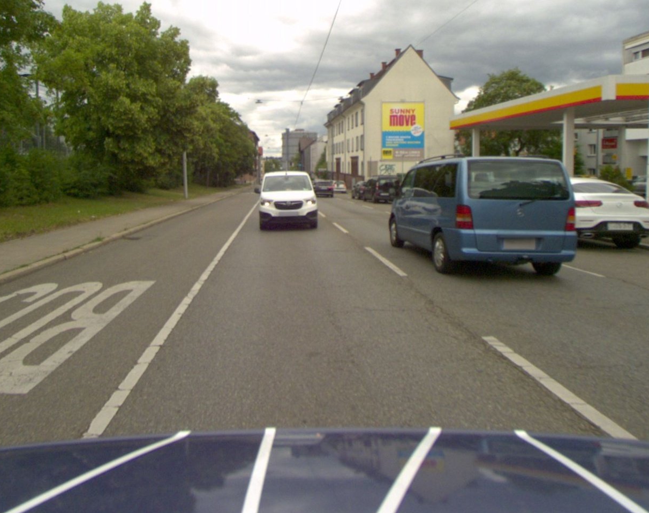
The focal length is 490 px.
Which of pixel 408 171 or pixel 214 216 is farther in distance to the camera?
pixel 408 171

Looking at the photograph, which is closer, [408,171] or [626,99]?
[626,99]

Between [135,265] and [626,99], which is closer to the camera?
[135,265]

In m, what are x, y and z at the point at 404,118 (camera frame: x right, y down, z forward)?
(8.87, -16.01, 55.75)

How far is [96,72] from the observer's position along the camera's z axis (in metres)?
25.3

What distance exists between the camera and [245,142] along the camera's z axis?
61.9m

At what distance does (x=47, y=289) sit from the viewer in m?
7.61

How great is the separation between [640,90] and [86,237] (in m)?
19.7

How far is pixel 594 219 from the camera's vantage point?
6403 millimetres

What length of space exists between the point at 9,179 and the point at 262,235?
8027 mm

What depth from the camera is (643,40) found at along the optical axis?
42188mm

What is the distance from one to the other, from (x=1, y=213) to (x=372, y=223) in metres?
13.3

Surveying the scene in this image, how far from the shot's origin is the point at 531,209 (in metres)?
6.74

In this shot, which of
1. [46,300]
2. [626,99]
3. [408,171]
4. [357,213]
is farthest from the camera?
[408,171]

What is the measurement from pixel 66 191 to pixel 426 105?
4310cm

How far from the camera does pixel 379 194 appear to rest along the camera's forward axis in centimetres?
3129

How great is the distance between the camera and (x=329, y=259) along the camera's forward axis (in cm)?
1069

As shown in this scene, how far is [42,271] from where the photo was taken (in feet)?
28.1

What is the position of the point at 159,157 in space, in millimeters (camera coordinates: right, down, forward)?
(-9153, -5396, 25431)

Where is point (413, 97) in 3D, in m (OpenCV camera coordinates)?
(9.92, -18.37, 55.44)

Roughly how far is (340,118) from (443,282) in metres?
69.1

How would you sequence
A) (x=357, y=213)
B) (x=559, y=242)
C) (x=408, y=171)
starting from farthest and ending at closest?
(x=408, y=171)
(x=357, y=213)
(x=559, y=242)

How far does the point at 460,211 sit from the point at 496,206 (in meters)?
2.26
